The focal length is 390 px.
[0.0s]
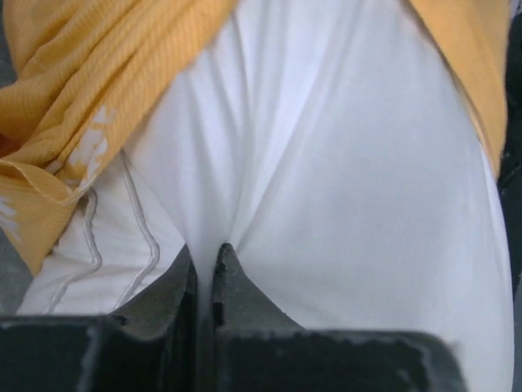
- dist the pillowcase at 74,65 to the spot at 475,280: 196 millimetres.
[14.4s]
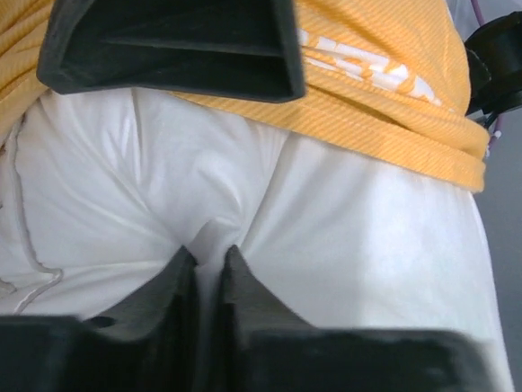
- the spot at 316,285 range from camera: 157 millimetres.
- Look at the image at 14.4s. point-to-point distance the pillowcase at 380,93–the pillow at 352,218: 55 millimetres.
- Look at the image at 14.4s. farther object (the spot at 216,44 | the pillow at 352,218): The pillow at 352,218.
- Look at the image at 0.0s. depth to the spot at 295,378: 32 millimetres.
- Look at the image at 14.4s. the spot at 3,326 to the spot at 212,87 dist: 92 millimetres.
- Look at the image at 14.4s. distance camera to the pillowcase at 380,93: 171 millimetres.
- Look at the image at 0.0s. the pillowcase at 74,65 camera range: 153 millimetres.
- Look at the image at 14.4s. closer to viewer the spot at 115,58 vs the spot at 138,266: The spot at 115,58.
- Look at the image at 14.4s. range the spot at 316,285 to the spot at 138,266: 71 millimetres.
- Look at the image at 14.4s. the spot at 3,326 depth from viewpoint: 32 millimetres.
